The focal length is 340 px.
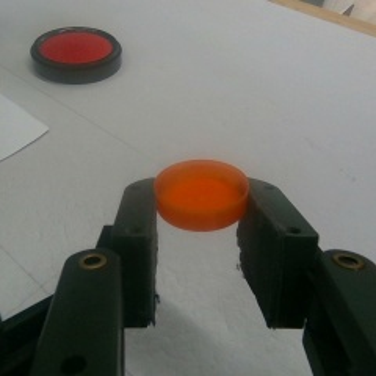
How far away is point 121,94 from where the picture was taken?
0.241 m

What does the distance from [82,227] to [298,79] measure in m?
0.217

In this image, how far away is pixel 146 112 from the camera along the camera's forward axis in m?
0.231

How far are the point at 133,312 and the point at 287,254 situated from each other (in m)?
0.033

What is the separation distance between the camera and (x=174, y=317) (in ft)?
0.456

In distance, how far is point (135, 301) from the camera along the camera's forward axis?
6.9cm

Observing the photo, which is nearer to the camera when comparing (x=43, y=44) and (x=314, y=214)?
(x=314, y=214)

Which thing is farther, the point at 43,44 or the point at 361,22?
the point at 361,22

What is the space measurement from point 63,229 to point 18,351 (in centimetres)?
10.4

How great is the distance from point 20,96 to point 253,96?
0.167 meters

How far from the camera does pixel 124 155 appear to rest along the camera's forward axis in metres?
0.200

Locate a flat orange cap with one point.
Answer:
(201,191)

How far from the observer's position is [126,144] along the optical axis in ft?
0.676

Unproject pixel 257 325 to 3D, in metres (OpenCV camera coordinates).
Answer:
(0.028, 0.056, 0.141)

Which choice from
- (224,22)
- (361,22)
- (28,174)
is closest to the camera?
(28,174)

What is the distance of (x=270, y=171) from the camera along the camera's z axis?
20.5 centimetres

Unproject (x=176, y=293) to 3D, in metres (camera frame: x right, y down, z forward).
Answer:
(-0.005, 0.046, 0.146)

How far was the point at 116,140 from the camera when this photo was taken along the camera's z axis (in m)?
0.208
